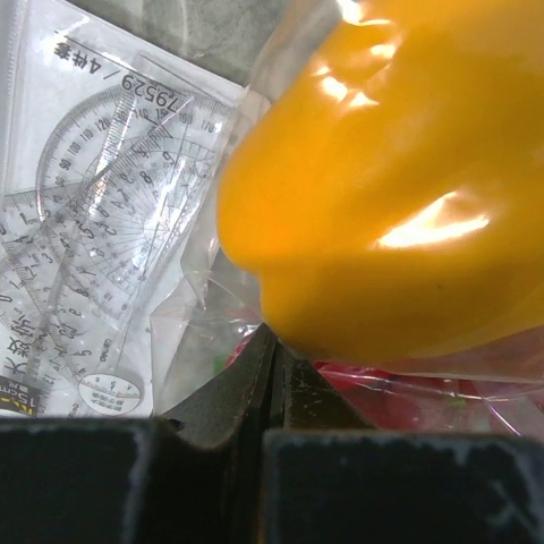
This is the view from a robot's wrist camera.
Query: Suppose the flat white card packet at (48, 227) was accidentally set down in the orange-yellow bell pepper at (445, 170)'s spot. To return it, should it go left or right in this view? Answer in JSON.
Result: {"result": "left"}
Query: Would the flat white card packet at (48, 227) have to move rightward in the picture to reach its centre? Answer in JSON.
Result: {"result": "yes"}
